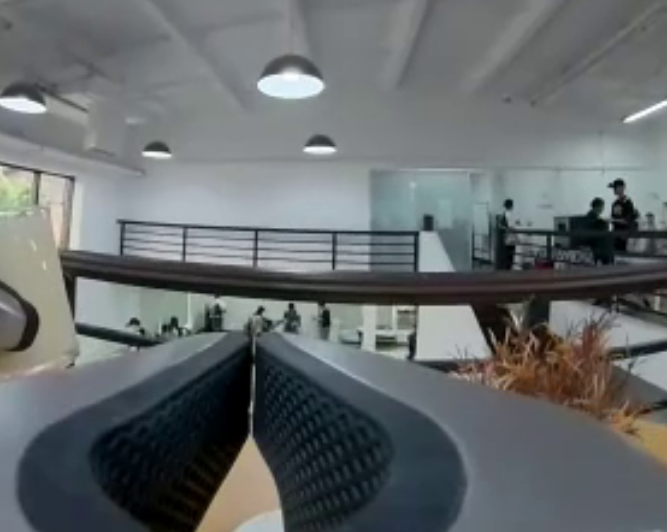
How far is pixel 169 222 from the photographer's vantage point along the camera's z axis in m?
6.489

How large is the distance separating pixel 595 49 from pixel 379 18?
335.4 cm

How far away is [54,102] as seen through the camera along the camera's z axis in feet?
10.335

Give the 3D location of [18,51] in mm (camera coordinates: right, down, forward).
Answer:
(-3903, -2460, 2920)

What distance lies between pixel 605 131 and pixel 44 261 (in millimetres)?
8761

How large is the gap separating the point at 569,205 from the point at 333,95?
4.966 m

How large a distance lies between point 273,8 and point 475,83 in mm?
3983

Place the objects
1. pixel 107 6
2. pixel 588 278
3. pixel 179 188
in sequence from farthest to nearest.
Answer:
pixel 179 188 > pixel 107 6 > pixel 588 278

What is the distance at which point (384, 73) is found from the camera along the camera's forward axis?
548.4 cm

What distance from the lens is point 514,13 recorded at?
3.710 meters

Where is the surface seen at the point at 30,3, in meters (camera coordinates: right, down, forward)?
(-3.140, -2.578, 2.291)

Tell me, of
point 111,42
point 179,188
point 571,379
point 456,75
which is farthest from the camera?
point 179,188

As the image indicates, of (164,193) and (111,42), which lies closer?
(111,42)

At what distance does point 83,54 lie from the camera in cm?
351.0

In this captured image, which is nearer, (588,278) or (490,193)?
(588,278)

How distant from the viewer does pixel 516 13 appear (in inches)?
146.16

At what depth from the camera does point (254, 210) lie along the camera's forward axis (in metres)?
6.460

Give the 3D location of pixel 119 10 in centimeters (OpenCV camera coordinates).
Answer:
(-230.4, -269.7, 284.6)

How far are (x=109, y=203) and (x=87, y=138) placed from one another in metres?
2.938

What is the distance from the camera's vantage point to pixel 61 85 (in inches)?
151.28

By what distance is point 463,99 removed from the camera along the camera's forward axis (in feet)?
20.464

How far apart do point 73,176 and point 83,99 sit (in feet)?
8.609

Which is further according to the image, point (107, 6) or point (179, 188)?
point (179, 188)
